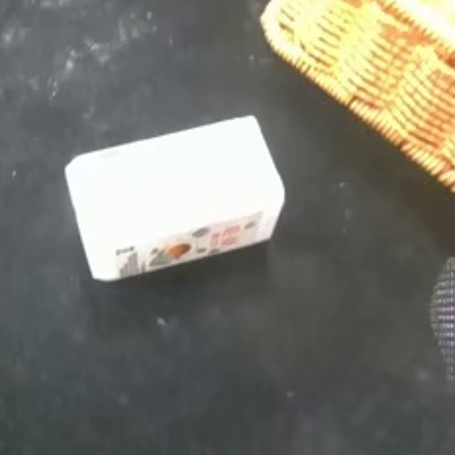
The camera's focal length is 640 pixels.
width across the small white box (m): 0.05
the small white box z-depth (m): 0.25
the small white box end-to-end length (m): 0.08
